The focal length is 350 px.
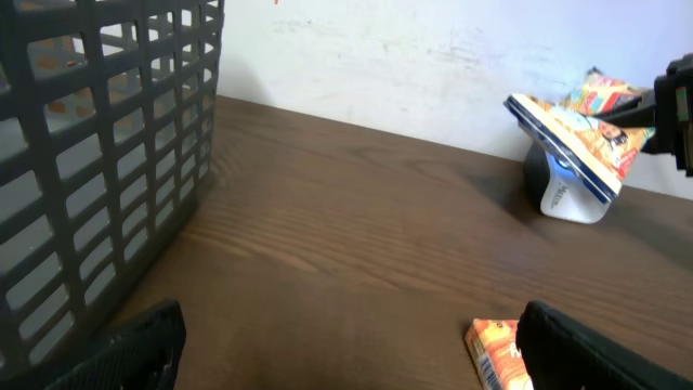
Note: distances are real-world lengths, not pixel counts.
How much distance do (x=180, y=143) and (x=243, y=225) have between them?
0.119m

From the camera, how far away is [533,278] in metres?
0.365

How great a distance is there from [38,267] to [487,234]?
400 mm

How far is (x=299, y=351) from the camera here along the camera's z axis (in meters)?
0.255

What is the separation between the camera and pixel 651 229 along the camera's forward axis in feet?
1.627

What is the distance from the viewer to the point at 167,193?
26.6 cm

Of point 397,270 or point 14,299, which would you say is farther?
point 397,270

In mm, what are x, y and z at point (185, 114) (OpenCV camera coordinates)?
(-125, -62, 268)

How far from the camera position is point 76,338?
20.3cm

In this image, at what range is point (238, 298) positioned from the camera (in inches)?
11.15

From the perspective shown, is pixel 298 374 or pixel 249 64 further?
pixel 249 64

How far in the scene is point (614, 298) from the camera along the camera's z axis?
0.362 meters

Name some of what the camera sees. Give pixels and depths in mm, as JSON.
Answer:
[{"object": "scanner", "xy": [563, 194], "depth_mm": 451}]

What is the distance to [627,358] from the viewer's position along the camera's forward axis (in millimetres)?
64

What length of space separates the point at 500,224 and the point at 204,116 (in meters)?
0.356

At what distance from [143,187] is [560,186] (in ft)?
1.510

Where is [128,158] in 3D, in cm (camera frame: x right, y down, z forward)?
(-14.2, -2.4, 22.4)
